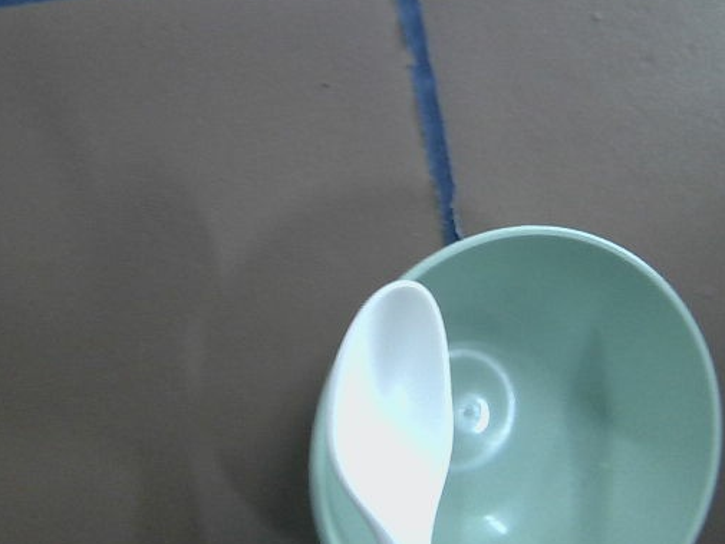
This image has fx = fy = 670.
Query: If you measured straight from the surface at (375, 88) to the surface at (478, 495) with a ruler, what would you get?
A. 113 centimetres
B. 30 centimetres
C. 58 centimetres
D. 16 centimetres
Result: D
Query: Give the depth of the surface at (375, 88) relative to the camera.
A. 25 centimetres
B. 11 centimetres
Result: A
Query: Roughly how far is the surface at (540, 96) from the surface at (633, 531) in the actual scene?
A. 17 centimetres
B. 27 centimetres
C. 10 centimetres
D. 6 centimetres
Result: A
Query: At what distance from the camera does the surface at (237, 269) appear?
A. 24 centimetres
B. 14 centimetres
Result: A
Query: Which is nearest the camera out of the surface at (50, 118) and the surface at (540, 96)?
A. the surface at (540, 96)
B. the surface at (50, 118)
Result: B
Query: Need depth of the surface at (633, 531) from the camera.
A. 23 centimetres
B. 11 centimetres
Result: A
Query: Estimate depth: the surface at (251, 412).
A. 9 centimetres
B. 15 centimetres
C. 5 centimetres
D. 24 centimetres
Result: D
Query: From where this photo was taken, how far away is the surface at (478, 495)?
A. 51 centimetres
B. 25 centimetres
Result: B
